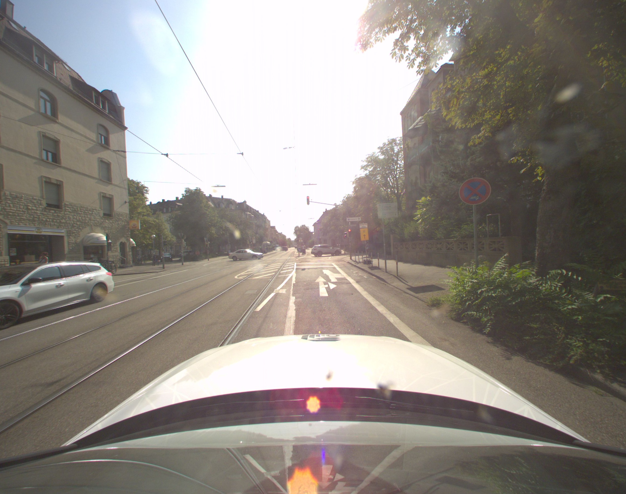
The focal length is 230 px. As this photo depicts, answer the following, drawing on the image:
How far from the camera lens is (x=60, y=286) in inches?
263

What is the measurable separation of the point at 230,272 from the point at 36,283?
372 inches

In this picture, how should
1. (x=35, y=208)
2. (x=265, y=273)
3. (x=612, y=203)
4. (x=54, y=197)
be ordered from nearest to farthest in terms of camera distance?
(x=612, y=203), (x=265, y=273), (x=35, y=208), (x=54, y=197)

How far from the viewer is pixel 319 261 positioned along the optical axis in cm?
2235

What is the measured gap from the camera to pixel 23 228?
15.8 m

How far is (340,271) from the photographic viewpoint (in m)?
14.2

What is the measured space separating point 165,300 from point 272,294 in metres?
3.32

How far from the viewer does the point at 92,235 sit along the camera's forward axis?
20648mm

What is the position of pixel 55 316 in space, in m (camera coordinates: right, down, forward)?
(-6.86, 1.84, 6.14)

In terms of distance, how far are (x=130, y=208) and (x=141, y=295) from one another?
3006 centimetres

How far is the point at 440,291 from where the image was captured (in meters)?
7.17

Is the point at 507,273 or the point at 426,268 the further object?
the point at 426,268

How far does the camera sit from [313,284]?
9.36 metres

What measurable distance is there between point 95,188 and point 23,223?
700cm

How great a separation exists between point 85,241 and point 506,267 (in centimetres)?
2833

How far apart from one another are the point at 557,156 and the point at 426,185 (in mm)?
6121

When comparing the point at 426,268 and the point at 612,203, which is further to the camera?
the point at 426,268

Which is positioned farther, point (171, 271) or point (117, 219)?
point (117, 219)

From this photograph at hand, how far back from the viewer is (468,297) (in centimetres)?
463

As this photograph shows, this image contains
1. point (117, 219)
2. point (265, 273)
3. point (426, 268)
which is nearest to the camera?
point (426, 268)

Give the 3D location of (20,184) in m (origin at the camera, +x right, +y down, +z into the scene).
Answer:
(-20.00, -4.08, 15.77)

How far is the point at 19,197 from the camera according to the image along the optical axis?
51.4 ft

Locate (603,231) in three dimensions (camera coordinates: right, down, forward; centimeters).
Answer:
(673, -33, 552)
